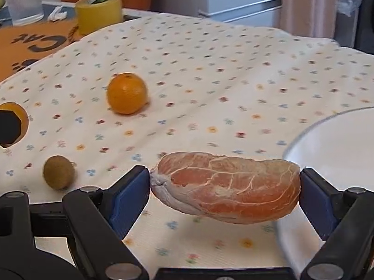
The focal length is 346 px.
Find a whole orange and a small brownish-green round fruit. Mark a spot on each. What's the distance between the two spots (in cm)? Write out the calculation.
Whole orange: at (126, 93), depth ≈ 32.0 cm
Small brownish-green round fruit: at (58, 171), depth ≈ 23.9 cm
Difference in the image plane ≈ 6.9 cm
Depth difference = 32.0 - 23.9 = 8.1 cm
Total distance = √(difference in the image plane² + depth difference²) = √(6.9² + 8.1²) = 10.6 cm
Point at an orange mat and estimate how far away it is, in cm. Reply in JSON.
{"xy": [30, 44], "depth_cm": 50.7}
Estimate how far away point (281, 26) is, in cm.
123.8
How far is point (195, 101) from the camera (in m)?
0.348
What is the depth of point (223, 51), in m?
0.453
